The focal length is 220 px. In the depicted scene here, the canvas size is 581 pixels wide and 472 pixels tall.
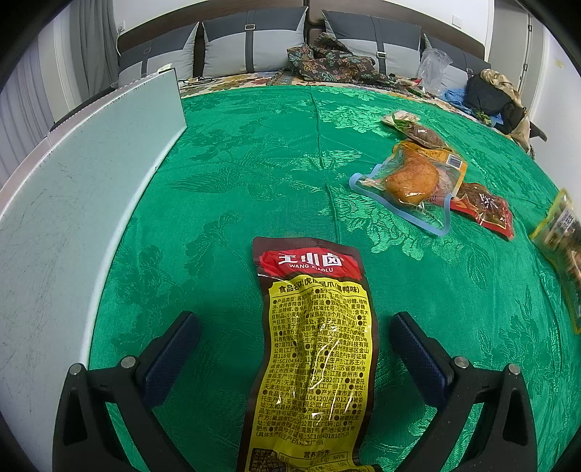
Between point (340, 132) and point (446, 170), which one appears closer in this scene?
point (446, 170)

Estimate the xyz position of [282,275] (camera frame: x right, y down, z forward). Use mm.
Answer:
(-6, 13, 116)

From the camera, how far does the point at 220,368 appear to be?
0.098 m

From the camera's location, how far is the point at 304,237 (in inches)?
5.74

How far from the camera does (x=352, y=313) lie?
0.332 ft

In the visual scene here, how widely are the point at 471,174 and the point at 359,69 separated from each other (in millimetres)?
786

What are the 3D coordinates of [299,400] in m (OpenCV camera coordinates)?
(0.002, 0.060, 0.075)

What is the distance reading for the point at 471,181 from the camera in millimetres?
199

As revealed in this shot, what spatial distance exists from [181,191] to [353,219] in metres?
0.147

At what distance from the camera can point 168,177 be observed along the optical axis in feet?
0.634

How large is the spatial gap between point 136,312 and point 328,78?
0.952m

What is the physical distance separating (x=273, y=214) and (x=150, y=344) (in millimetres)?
116

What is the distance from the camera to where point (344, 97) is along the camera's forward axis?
13.52 inches

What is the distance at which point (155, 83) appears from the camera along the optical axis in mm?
162

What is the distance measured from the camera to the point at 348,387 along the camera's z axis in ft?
0.261

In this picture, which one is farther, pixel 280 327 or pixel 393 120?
pixel 393 120

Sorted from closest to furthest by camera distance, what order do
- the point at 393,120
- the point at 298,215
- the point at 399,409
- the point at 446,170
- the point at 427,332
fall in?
the point at 399,409 < the point at 427,332 < the point at 298,215 < the point at 446,170 < the point at 393,120
